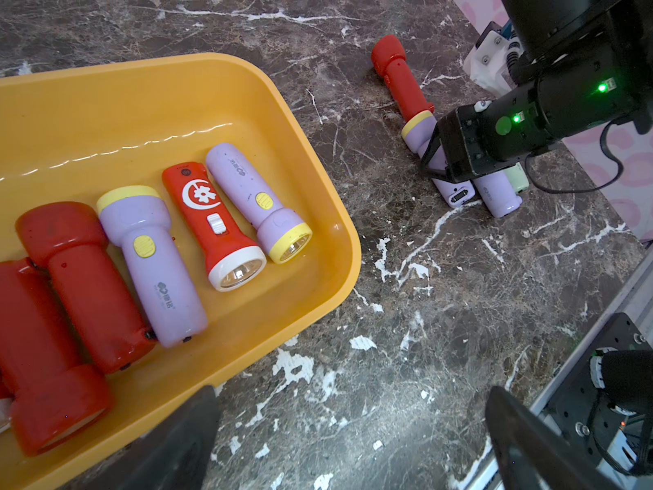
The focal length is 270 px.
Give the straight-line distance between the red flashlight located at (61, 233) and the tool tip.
23.4 centimeters

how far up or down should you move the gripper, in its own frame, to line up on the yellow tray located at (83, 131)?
up by 6.2 centimeters

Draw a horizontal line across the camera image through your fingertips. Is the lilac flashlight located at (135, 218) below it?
no

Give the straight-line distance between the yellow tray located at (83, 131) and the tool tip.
30.8 centimeters

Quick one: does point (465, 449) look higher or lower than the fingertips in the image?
lower

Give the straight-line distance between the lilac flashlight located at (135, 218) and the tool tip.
21.4 centimeters

